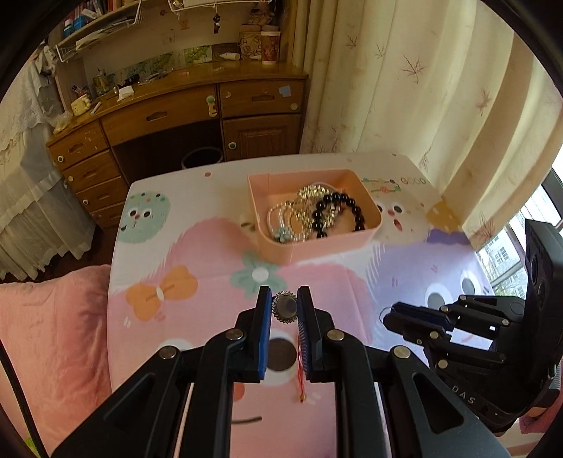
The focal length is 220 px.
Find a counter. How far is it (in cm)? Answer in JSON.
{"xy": [197, 247], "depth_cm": 29.3}
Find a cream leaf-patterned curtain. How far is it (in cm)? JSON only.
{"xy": [405, 88], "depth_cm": 32.6}
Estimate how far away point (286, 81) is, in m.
0.66
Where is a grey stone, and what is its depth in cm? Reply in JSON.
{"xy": [285, 307], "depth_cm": 12.3}
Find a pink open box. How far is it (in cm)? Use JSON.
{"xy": [370, 231], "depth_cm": 27.1}
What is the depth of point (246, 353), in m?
0.07
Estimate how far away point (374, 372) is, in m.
0.06
